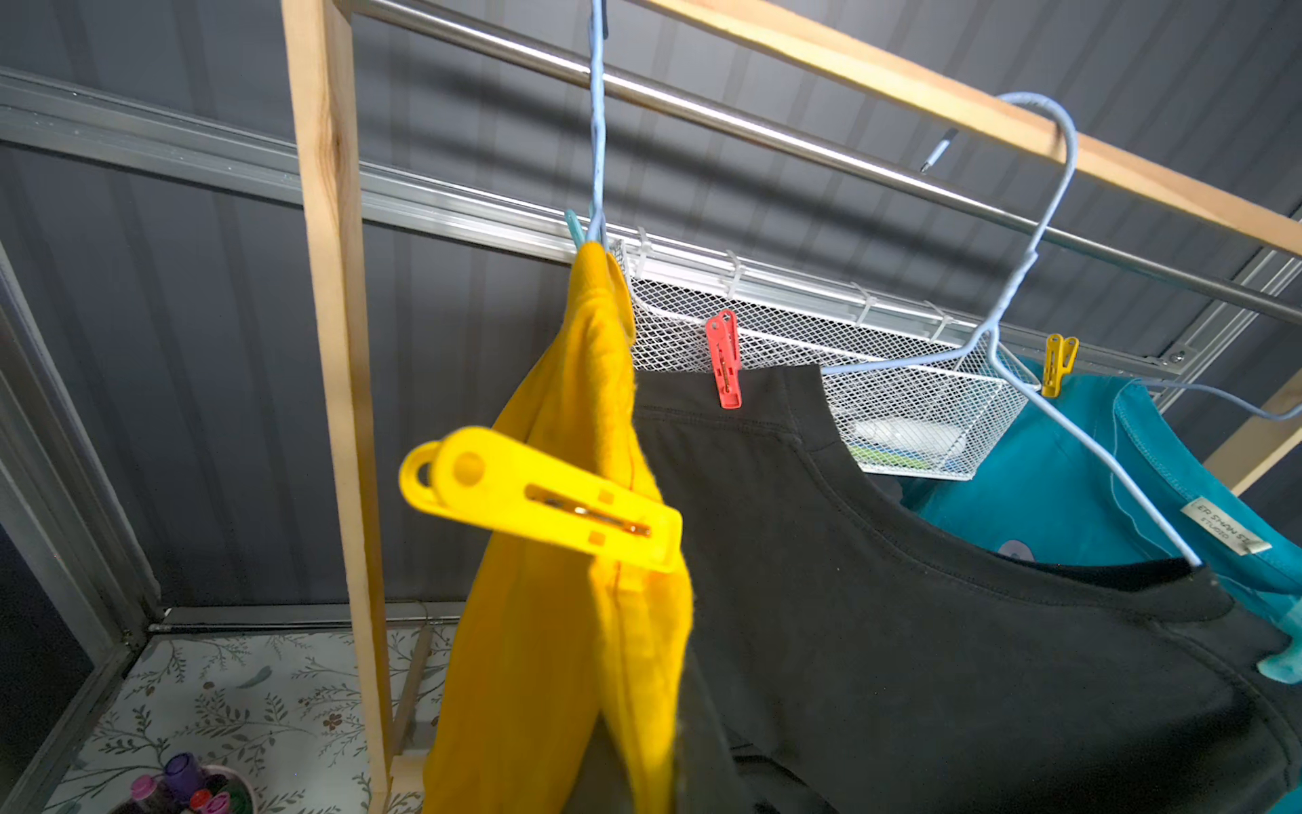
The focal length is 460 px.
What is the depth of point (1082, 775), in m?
0.26
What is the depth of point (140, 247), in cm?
31.5
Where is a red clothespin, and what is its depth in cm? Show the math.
Location: (725, 359)
Opposite edges: (719, 312), (731, 409)
Span in the image = sqrt((731 - 719)^2 + (409 - 312)^2) = 98 px
Actual span: about 5.5 cm
Depth = focal length * actual span / span in the image = 460 * 5.5 / 98 = 25.8 cm
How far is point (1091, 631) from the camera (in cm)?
23.7
